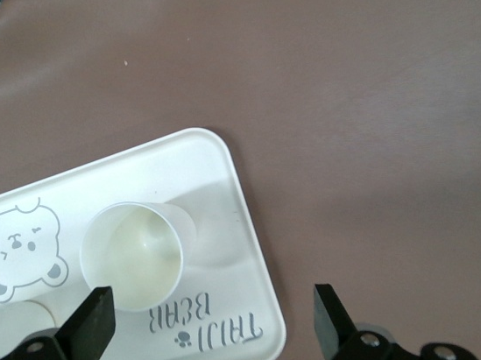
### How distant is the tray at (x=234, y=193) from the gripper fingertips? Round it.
The fingertips are 15 centimetres from the tray at (x=234, y=193).

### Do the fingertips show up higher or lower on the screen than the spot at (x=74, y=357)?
The fingertips are higher in the picture.

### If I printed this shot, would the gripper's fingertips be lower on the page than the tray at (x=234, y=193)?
Yes.

